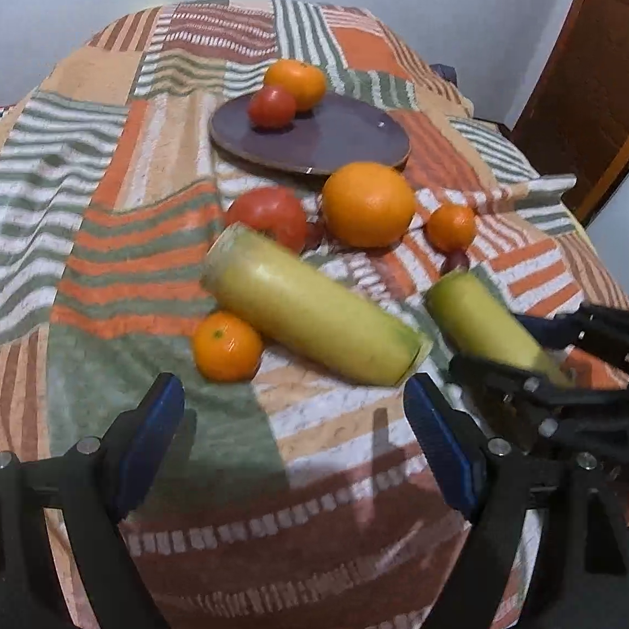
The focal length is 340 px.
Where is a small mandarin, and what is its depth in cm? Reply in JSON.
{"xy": [227, 346], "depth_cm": 14.5}
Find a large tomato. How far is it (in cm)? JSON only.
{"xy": [269, 217], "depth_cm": 17.0}
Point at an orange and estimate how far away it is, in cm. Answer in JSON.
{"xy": [296, 83], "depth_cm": 29.0}
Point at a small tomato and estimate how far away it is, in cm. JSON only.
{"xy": [272, 106], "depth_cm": 27.5}
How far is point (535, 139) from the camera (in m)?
1.56
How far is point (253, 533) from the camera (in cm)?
10.7
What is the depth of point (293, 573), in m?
0.10
